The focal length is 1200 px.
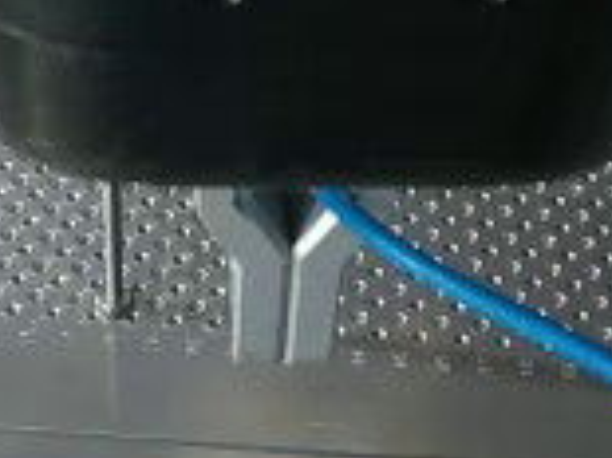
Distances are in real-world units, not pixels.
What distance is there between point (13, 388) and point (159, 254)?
109 millimetres

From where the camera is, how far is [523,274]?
627 mm

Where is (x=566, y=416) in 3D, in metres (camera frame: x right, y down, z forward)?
(0.120, 0.087, 0.567)

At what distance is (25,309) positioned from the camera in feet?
1.896

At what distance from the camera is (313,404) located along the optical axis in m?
0.557

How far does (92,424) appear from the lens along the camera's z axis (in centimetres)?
53.6

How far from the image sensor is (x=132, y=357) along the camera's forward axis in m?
0.566

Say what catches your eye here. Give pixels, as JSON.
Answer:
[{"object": "blue cable", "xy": [570, 341]}]

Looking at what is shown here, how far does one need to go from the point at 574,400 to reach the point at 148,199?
24.0 centimetres

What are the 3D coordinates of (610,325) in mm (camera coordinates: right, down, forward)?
(149, 48, 608)

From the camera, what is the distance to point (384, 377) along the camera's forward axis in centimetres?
57.2

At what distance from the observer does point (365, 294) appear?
60.7 cm

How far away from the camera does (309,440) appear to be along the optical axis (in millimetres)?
543
